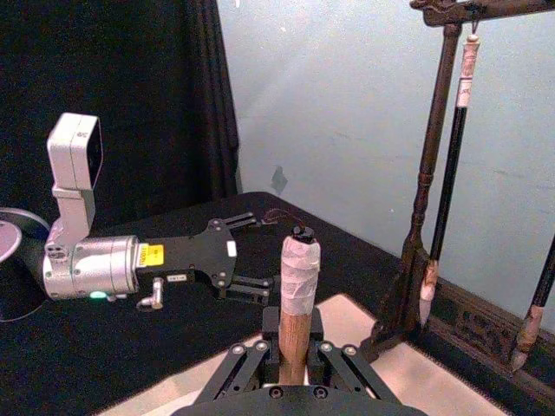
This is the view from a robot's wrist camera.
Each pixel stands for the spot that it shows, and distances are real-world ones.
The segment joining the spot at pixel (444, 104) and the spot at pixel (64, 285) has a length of 37 centimetres.
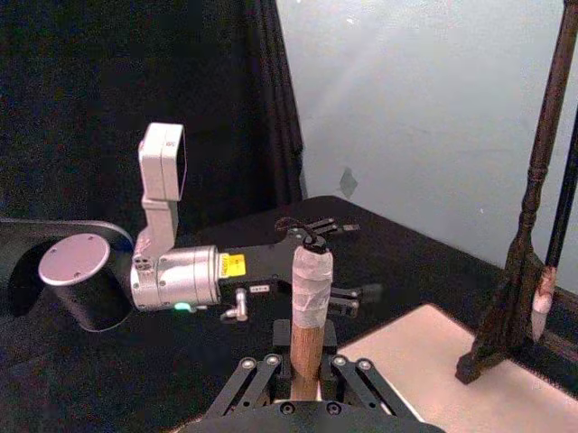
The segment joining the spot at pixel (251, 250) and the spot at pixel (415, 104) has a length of 39 centimetres.
